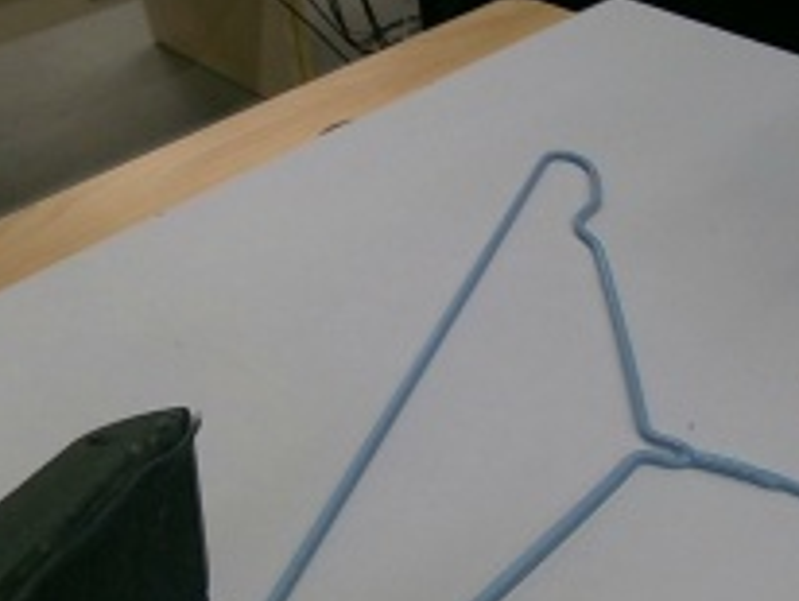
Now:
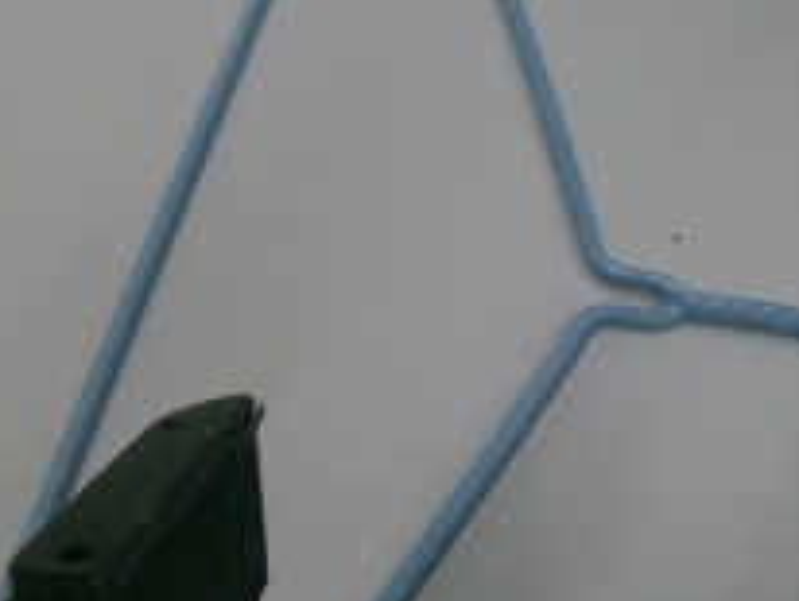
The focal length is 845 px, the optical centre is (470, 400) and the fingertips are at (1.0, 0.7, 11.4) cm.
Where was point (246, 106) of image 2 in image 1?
[460, 329]
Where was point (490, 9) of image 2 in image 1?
[599, 300]
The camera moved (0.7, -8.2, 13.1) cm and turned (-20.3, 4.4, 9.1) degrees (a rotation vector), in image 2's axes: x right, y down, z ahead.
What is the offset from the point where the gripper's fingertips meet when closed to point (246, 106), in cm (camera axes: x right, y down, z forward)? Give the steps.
Same point in image 1: (460, 329)
Lens distortion: small
Corrected for the turn = (460, 329) rotated by (20.3, -4.4, -9.1) degrees = (352, 13)
Parallax in x = 352 - 246 = 106 px
Pixels from centre = 352 - 470 = -118 px
Depth = (focal length · move right - pixels from centre · move ahead) / parallax = (845 · 0.7 - (-118) · 13.1) / 106 = (591.5 - (-1545.8)) / 106 = 2137.3 / 106 = 20.2 cm
Right of the camera = (x - centre x) · depth / focal length = (246 - 470) · 20.2 / 845 = -5.4 cm
Down from the camera = (y - centre y) · depth / focal length = (106 - 400) · 20.2 / 845 = -7.0 cm
From the fingertips = (right, down, depth) - fingertips = (-5.4, -7.0, 20.2) - (1.0, 0.7, 11.4) = (-6.4, -7.7, 8.8) cm
If I closed now, would that point be between the fingertips? no
